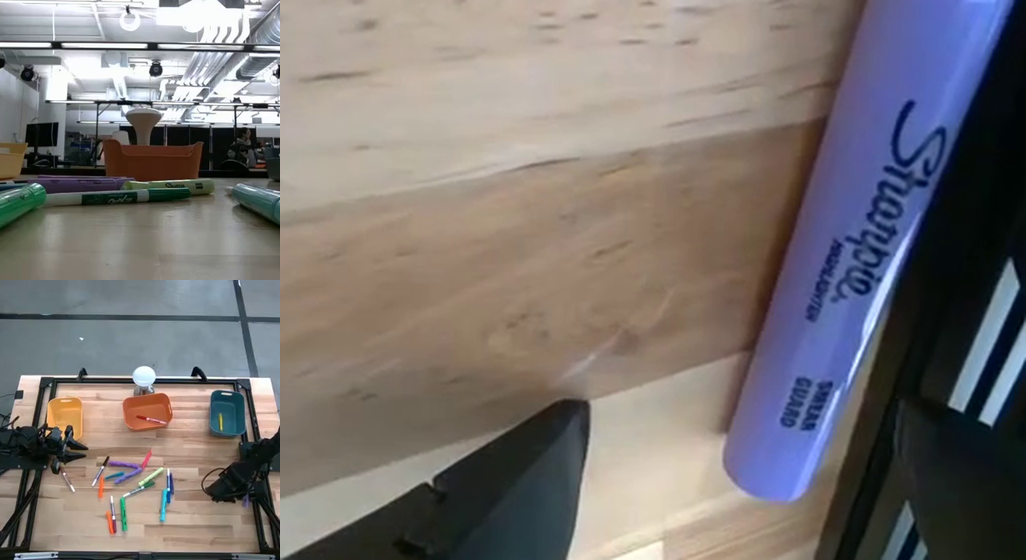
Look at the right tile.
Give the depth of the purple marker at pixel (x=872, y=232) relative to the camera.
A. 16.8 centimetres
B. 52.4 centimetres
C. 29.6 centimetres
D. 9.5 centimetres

D. 9.5 centimetres

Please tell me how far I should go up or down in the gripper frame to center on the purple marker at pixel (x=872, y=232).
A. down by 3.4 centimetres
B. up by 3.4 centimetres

B. up by 3.4 centimetres

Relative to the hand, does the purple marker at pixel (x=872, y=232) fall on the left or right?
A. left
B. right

B. right

